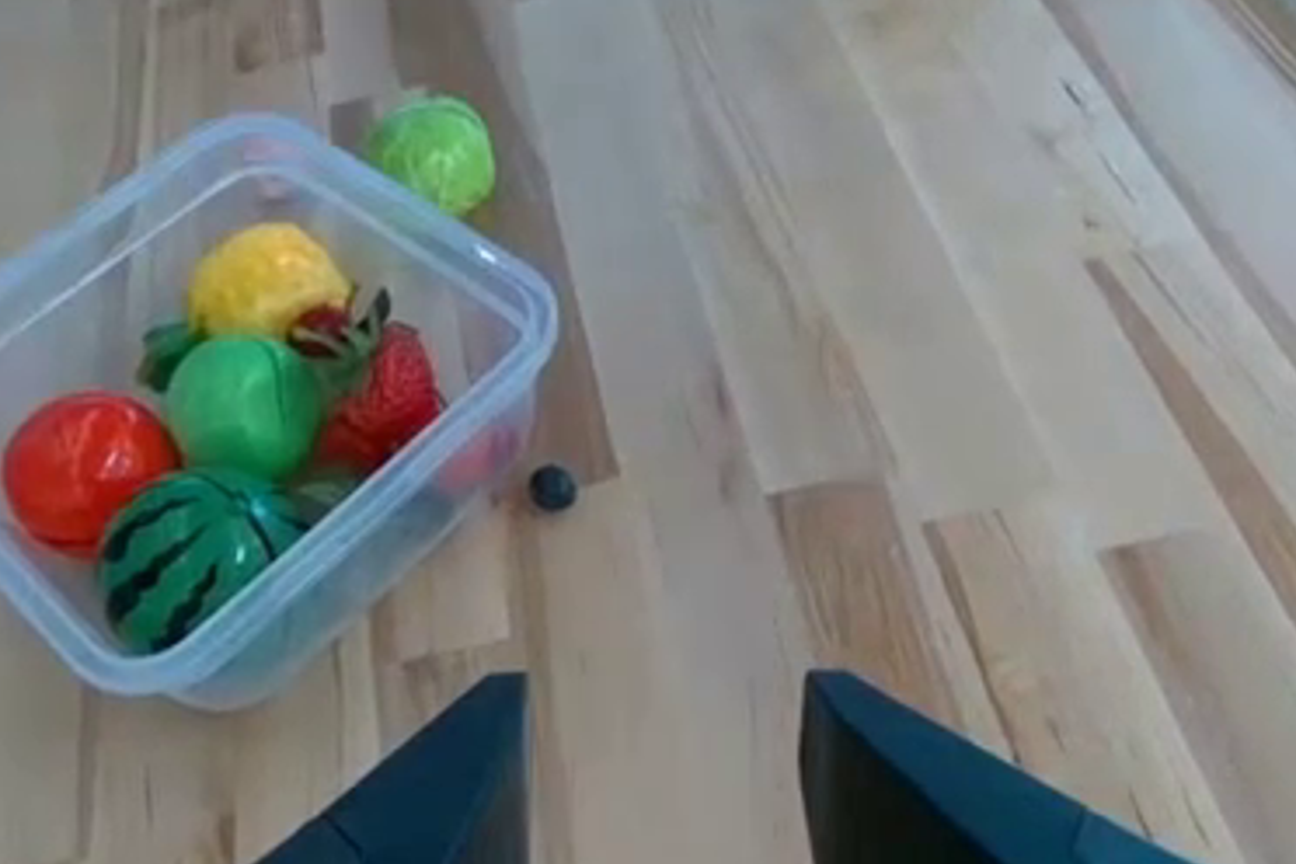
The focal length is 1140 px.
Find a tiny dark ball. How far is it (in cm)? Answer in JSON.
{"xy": [555, 489], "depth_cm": 37.8}
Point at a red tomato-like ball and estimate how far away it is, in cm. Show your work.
Location: (88, 451)
Endpoints: (22, 522), (140, 404)
Apparent size = √((140 − 22)² + (522 − 404)²) = 167 px
Physical size ≈ 5.2 cm
Distance from the camera = focal length × physical size ÷ apparent size = 1140 × 5.2 ÷ 167 = 35.5 cm
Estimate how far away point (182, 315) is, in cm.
42.6
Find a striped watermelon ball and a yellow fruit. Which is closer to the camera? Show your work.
Striped watermelon ball: pixel (196, 534), depth ≈ 32.5 cm
Yellow fruit: pixel (266, 276), depth ≈ 39.2 cm
Comparison: 32.5 < 39.2
Closer to the camera: striped watermelon ball
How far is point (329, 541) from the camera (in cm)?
30.3
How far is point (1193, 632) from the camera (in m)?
0.333
